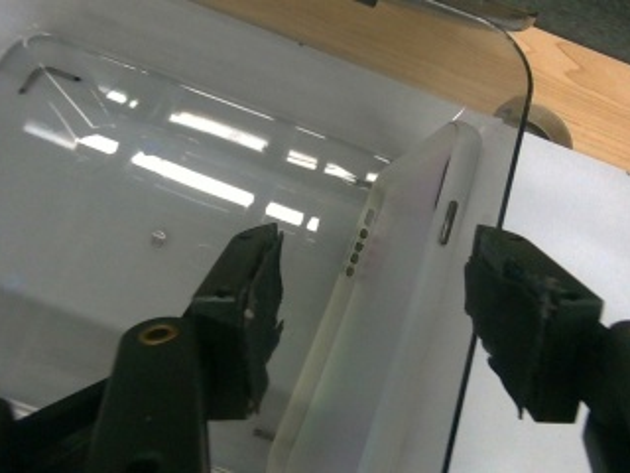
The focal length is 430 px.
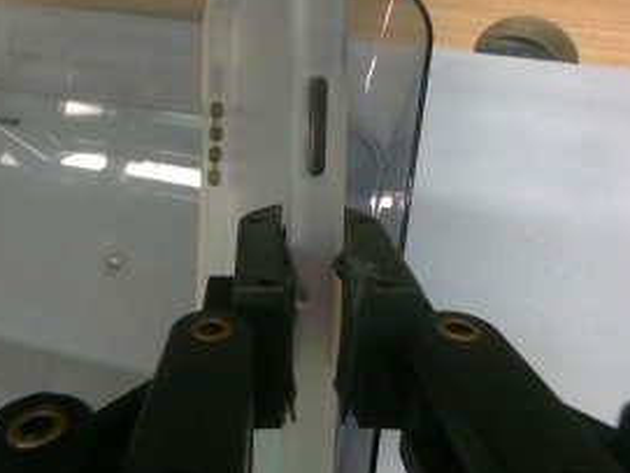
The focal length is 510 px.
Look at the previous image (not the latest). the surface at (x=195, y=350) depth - 6.8 centimetres
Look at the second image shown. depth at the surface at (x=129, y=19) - 25.2 centimetres
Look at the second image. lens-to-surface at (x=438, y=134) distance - 23.6 centimetres
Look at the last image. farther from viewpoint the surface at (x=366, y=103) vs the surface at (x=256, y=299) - the surface at (x=366, y=103)
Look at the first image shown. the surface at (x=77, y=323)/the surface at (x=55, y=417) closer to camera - the surface at (x=55, y=417)
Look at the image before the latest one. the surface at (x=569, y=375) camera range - 7.3 centimetres
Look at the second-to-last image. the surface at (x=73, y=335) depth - 18.8 centimetres
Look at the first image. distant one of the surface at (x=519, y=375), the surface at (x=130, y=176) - the surface at (x=130, y=176)
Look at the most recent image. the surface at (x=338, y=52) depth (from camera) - 8.3 centimetres
